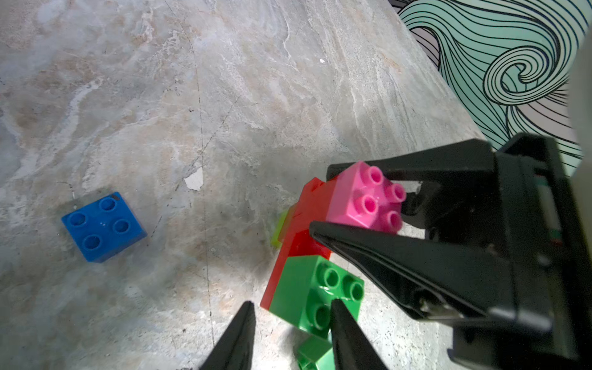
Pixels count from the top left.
| fingers to the loose blue brick located at [102, 225] forward along the approach axis | 1.9 inches |
| jaw alignment to the green brick located at [313, 289] | 0.4 inches right, then 0.2 inches up |
| the loose blue brick located at [102, 225] horizontal side vs hand | left |
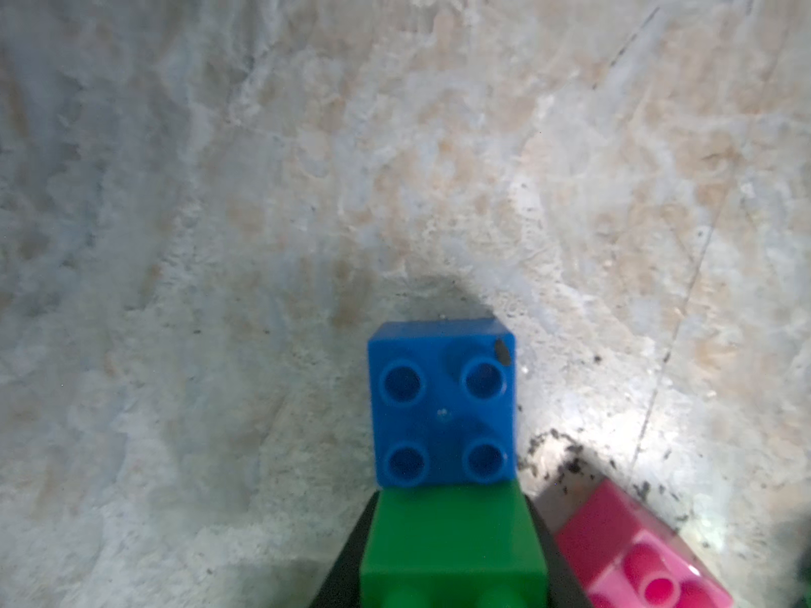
| jaw alignment to the blue square four-stud plastic brick located at [444, 403] | 0.0 inches left, then 1.4 inches up |
| the pink studded plastic brick located at [635, 552] horizontal side vs hand | right |
